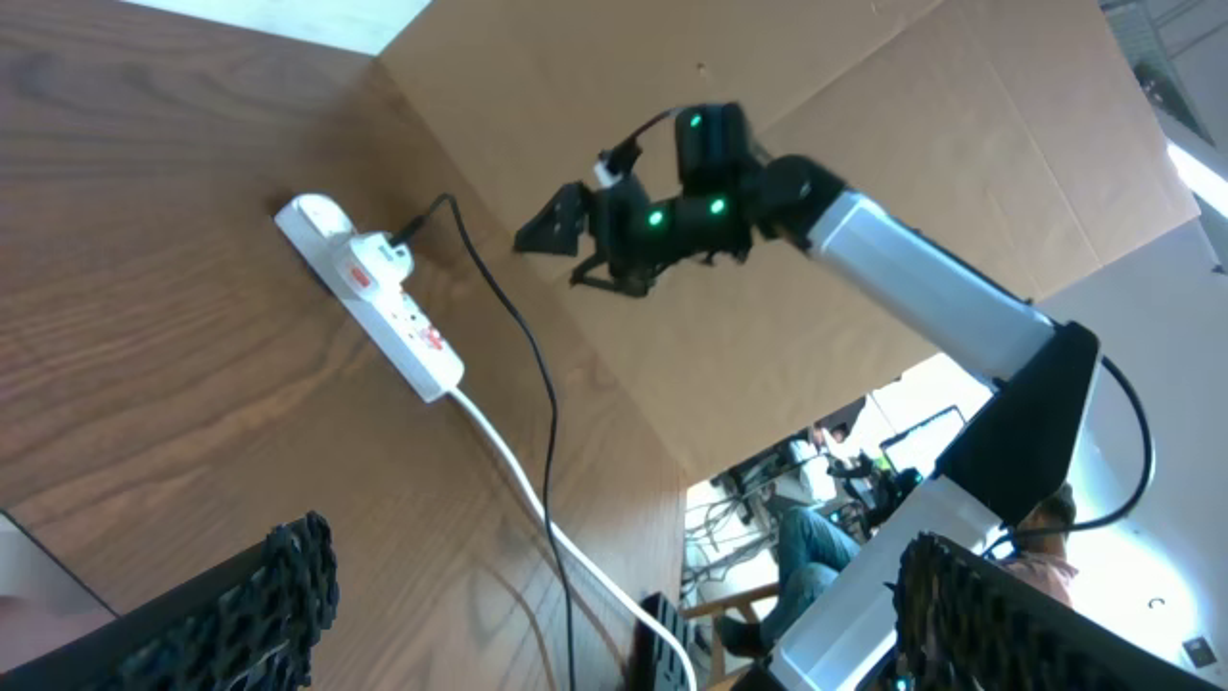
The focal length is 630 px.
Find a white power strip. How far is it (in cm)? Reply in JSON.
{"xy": [313, 221], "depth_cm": 51.9}
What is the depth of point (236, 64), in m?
0.602
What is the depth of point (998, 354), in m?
0.436
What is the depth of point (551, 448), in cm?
69.6
